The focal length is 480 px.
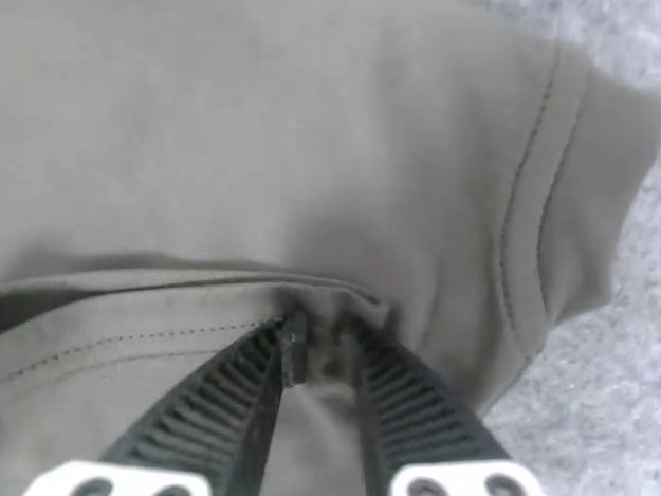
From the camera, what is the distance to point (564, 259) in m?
0.125

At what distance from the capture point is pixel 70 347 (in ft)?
0.415

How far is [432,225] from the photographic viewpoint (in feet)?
0.409

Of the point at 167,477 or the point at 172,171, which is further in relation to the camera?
the point at 172,171

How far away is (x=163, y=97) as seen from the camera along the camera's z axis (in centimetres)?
11.6

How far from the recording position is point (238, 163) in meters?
0.119

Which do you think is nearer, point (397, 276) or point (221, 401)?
point (221, 401)

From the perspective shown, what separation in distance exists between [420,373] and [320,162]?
0.183 feet

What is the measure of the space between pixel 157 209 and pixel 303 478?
0.278 feet

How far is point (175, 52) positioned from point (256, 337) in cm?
7.1

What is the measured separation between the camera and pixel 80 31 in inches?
4.38

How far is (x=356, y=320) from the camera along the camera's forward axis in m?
0.130

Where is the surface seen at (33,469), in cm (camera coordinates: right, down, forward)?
(-8.4, 6.2, 13.5)

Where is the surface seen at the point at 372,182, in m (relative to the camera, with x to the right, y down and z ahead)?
(0.011, -0.017, 0.120)

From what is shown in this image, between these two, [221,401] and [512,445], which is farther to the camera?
[512,445]

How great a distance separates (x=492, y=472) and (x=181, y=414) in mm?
56

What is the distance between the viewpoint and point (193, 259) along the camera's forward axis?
0.124 m

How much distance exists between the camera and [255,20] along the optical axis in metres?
0.113

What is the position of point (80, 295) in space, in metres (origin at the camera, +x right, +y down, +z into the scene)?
(-0.065, 0.012, 0.126)

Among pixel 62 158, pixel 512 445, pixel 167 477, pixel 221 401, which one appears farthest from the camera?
pixel 512 445

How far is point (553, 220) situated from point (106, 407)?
0.421 feet

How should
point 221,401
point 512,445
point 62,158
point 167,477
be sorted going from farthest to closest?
point 512,445 > point 62,158 > point 221,401 > point 167,477

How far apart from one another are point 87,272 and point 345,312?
2.63 inches
